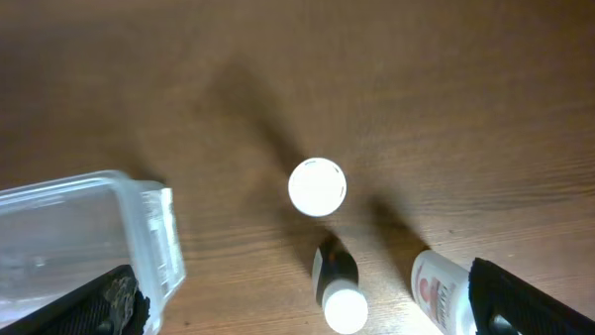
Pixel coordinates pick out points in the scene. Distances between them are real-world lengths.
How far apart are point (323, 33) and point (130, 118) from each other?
0.220 m

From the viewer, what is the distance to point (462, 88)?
0.333m

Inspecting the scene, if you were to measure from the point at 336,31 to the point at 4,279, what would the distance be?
0.434 meters

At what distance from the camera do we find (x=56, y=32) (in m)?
0.329

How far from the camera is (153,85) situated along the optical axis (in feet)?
1.085

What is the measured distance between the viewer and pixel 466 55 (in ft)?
1.094

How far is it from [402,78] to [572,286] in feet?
0.903

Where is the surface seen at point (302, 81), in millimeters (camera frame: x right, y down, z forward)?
(5, -88, 332)

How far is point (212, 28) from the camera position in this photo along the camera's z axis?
33.1 cm

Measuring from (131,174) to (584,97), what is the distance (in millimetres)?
476

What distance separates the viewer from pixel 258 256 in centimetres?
33.1

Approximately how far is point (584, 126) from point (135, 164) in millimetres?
467

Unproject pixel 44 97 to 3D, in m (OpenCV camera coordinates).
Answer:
(-0.268, -0.074, 0.329)

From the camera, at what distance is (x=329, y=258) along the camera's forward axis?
0.925 feet

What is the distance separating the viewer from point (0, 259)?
12.94 inches

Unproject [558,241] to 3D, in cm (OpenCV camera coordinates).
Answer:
(26.8, 7.6, 33.3)

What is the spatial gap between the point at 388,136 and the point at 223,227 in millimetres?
195

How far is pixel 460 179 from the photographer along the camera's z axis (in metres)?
0.333
